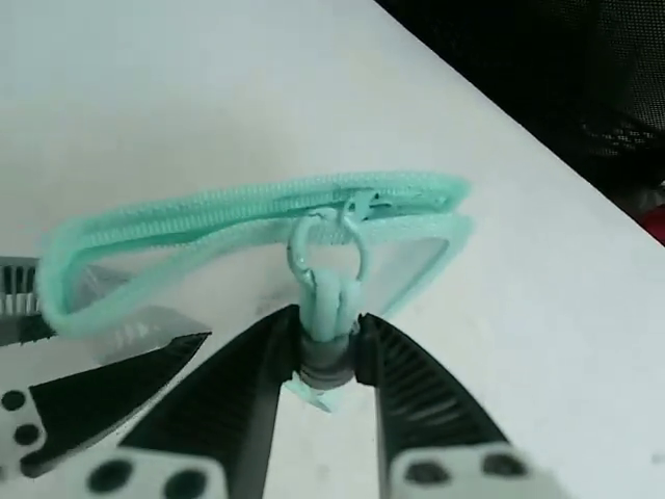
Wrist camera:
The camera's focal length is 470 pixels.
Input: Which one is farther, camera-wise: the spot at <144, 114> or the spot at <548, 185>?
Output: spot at <548, 185>
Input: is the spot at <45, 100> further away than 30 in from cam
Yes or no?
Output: no
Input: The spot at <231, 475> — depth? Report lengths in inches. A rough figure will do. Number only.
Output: 3
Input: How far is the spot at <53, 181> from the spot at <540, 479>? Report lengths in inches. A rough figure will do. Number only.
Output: 13
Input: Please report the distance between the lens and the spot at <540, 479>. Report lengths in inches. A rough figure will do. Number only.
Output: 3
